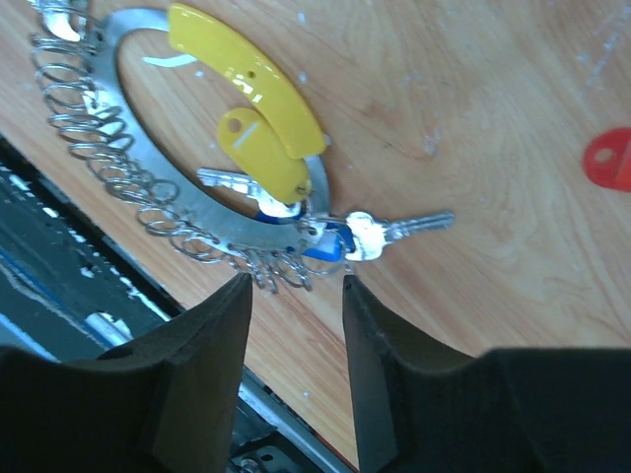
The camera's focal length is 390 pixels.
Input: Measure the gap from the fingertips to the yellow tag at <246, 137>.
Options: 22.0 cm | 12.2 cm | 6.7 cm | 39.7 cm
Output: 6.7 cm
Input: Am I closer to the red tag at <607, 153> or to the blue-tagged key at <329, 248>?
Options: the blue-tagged key | the red tag
Output: the blue-tagged key
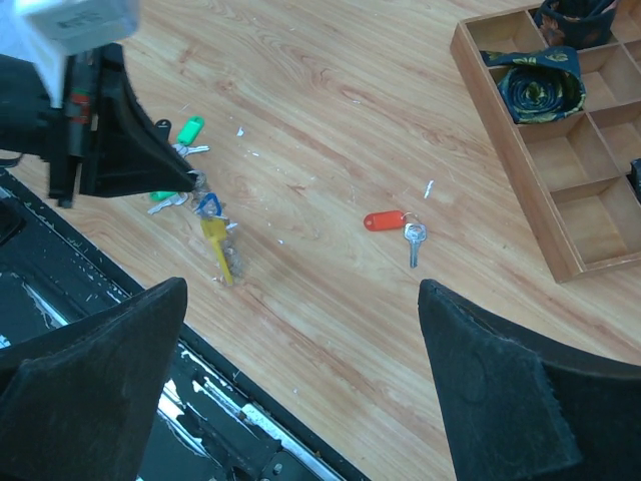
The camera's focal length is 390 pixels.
Input: Measure the gap from the fingertips to the red key.
Options: 16.3 cm | 31.9 cm
Output: 31.9 cm
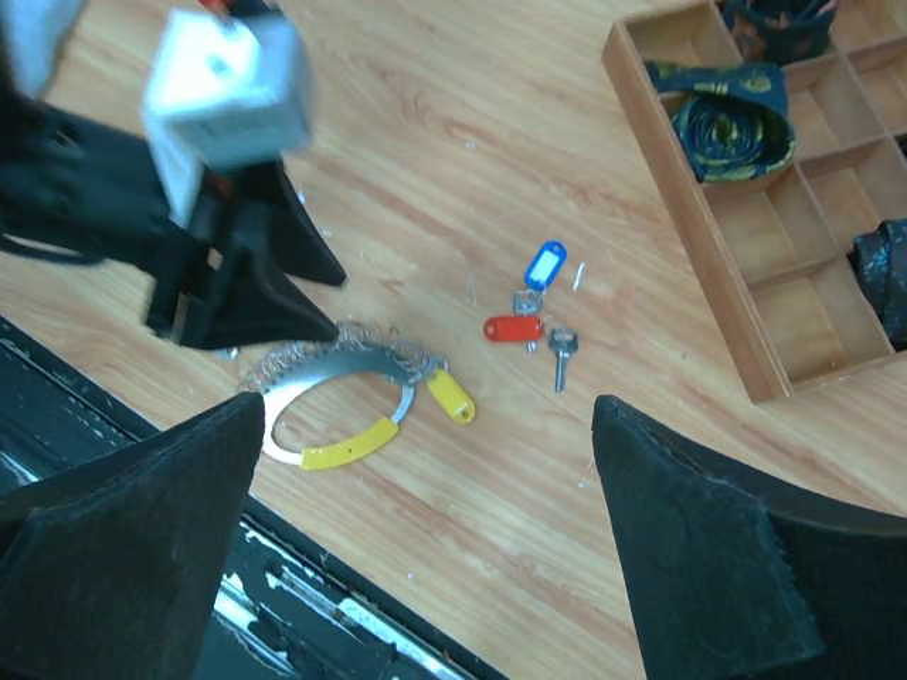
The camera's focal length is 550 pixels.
Input: Measure the gap from the fingertips to the yellow tag at <445, 388>.
Options: 13.9 cm | 20.2 cm | 9.6 cm | 29.2 cm
Output: 29.2 cm
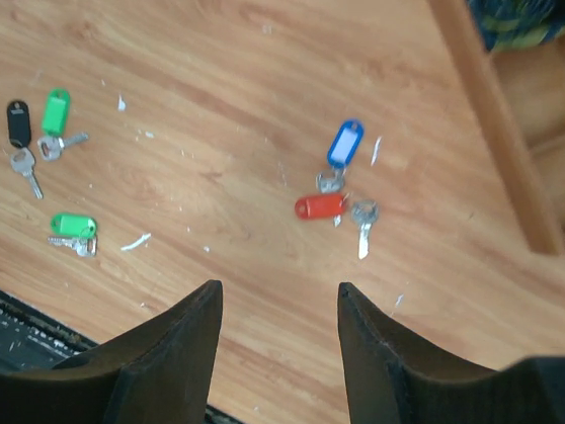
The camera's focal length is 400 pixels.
Input: Measure the gap from the fingertips to the black-tagged key at <18, 118>.
Options: 39.1 cm | 82.1 cm
Output: 39.1 cm
